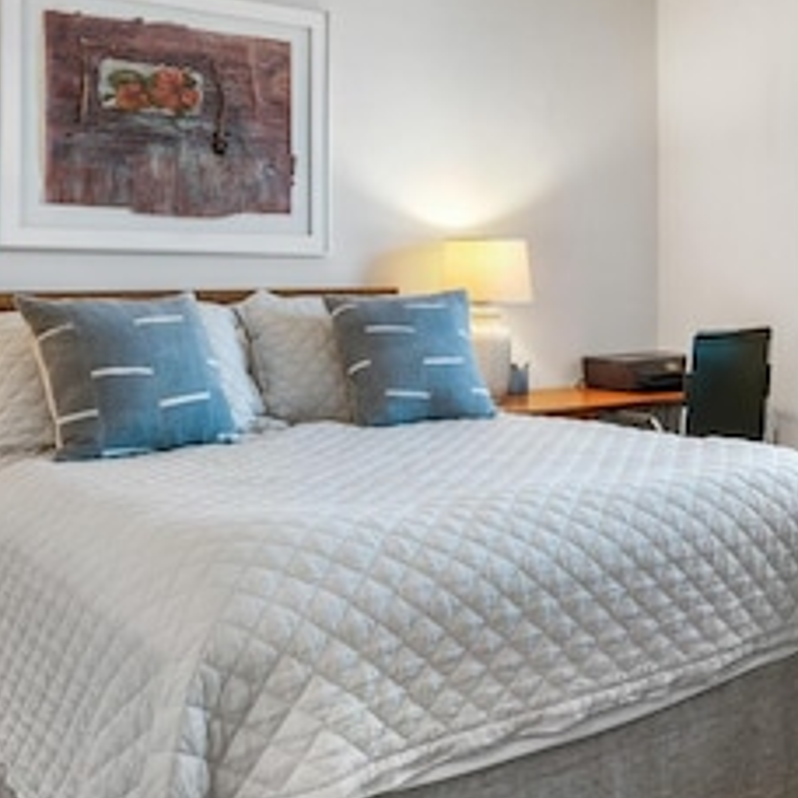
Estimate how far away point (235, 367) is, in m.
3.141
